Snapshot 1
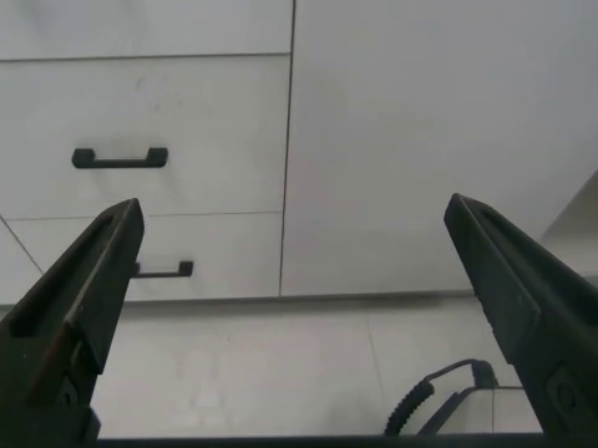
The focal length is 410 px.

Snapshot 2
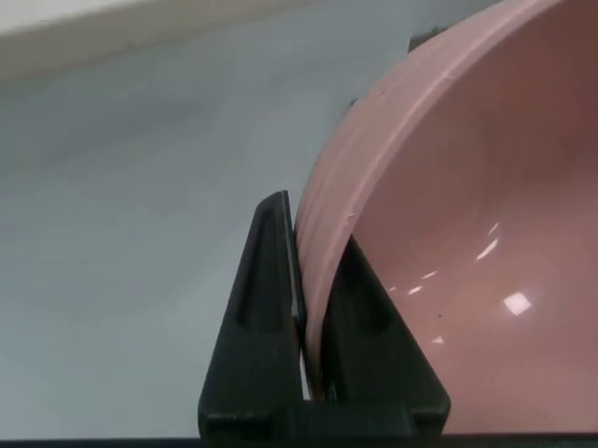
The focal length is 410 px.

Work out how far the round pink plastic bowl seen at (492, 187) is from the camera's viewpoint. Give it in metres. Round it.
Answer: ~0.16 m.
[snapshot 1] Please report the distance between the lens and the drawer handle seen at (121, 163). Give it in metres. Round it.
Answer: ~0.43 m.
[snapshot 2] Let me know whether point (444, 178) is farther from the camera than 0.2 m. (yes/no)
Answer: No.
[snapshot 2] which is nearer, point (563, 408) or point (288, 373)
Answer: Point (288, 373).
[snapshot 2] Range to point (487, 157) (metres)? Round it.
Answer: ~0.15 m.
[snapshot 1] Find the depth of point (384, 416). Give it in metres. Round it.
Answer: ~0.72 m.
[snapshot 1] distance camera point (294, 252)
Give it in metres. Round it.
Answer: ~0.63 m.
